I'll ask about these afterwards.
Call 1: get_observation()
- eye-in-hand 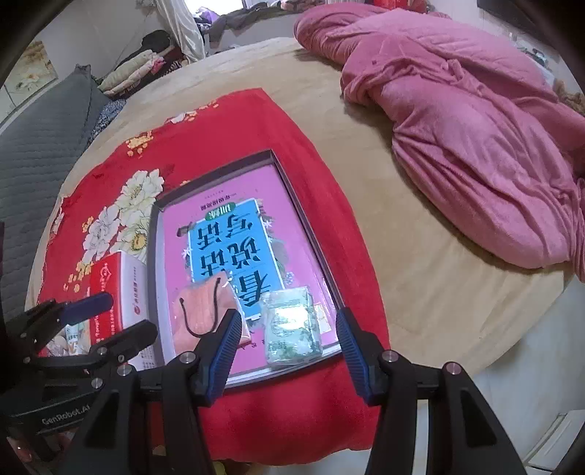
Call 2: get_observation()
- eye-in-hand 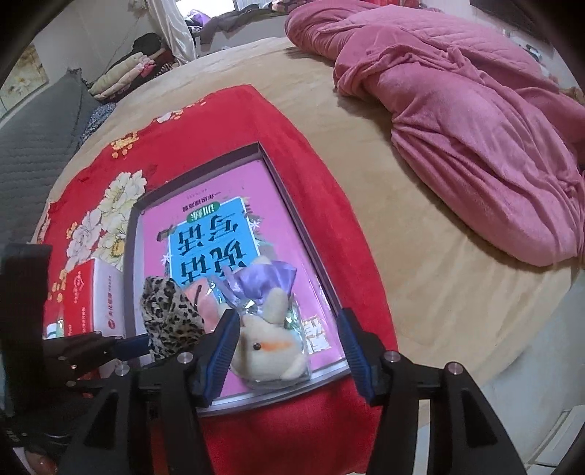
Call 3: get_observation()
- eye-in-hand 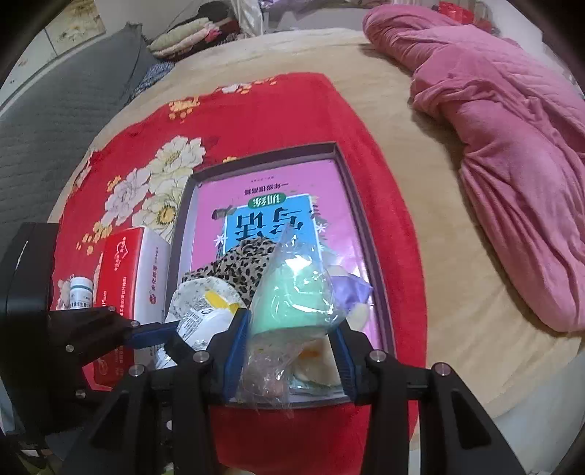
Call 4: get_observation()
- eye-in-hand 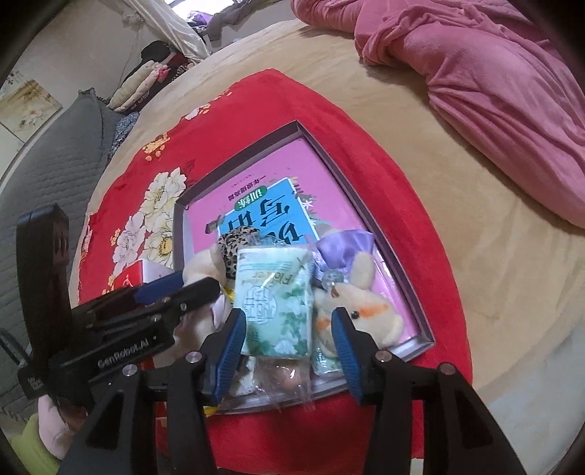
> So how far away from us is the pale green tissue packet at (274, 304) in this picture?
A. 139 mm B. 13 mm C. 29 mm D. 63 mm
A. 139 mm
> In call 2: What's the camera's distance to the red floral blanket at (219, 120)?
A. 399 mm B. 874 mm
A. 399 mm
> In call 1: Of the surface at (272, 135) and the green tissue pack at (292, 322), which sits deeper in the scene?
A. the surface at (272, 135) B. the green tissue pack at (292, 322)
A. the surface at (272, 135)
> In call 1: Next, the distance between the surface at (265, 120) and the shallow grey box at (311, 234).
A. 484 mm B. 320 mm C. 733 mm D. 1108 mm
B. 320 mm
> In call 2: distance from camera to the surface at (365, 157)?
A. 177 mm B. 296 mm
B. 296 mm
